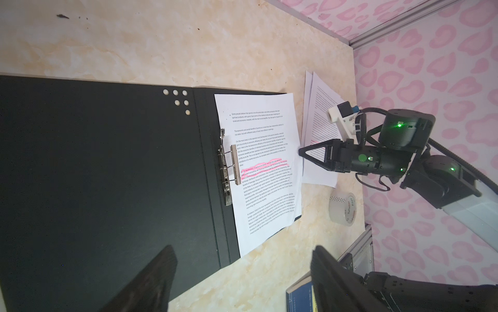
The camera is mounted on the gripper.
<question>Is the straight-line distance between the gripper's fingertips and the metal spine clip @ 225,180 at most 100 millimeters? Reply YES or NO.</question>
<answer>NO</answer>
<question>From the camera's perspective, does the black folder @ 113,185 sit right or left of the hand?</question>
<answer>left</answer>
